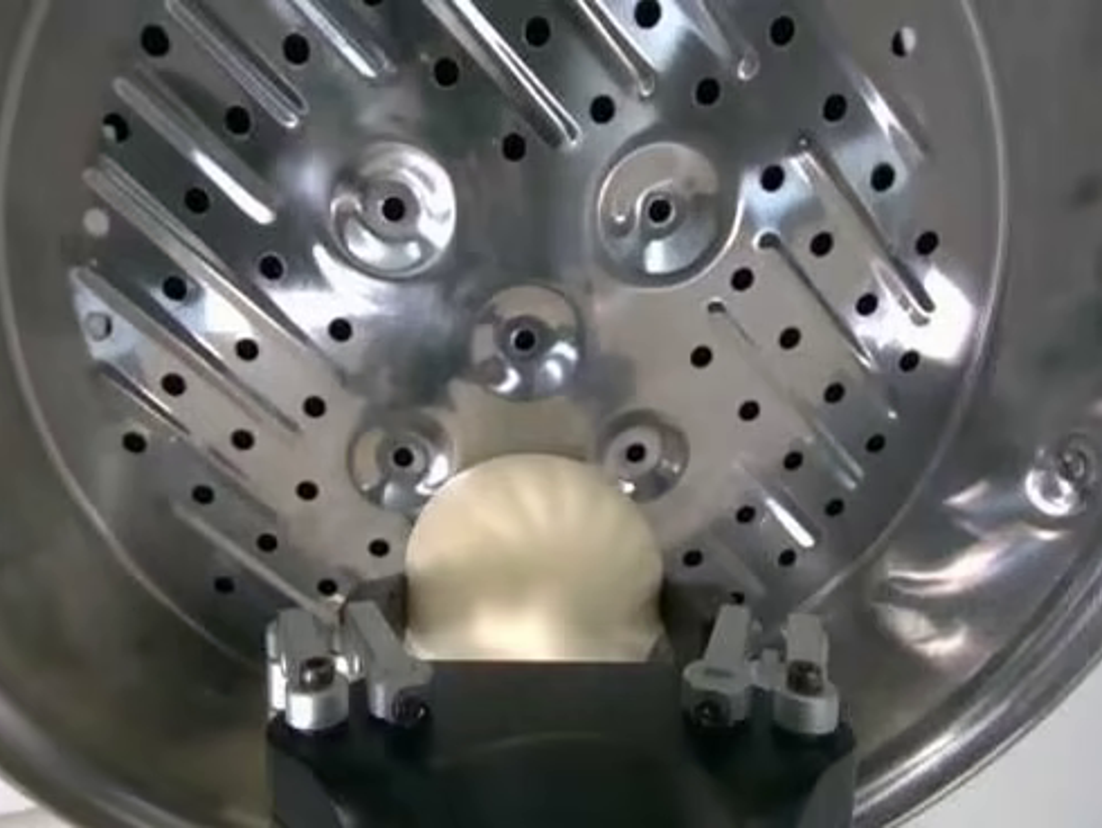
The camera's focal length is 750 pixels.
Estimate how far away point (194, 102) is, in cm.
18.5
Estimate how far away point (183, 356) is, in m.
0.210
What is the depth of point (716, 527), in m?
0.241
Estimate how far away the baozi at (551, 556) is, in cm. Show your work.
Actual size ≈ 8.3 cm
Endpoints: (405, 556), (662, 556)
Apparent size = 662 − 405 = 257 px
Distance = focal length × actual size / apparent size = 750 × 8.3 / 257 = 24.2 cm
